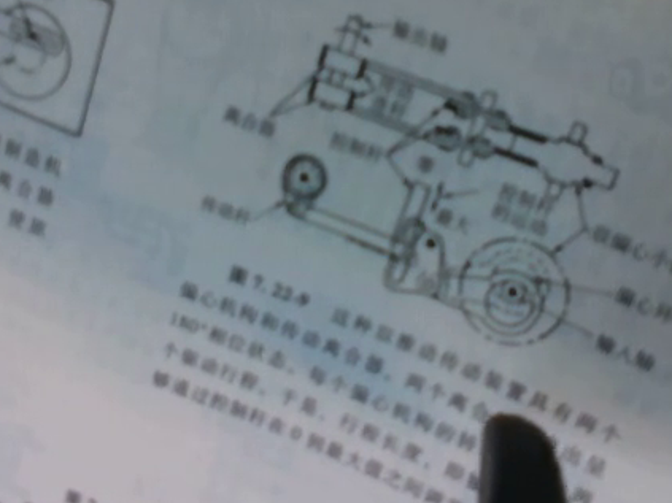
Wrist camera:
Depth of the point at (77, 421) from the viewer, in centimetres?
~15.8 cm
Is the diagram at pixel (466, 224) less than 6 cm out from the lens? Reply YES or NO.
NO
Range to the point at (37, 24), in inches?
~5.8 in
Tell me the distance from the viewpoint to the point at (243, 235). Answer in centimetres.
~14.5 cm
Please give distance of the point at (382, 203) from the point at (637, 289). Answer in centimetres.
~3.8 cm
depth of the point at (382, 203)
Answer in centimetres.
~14.0 cm
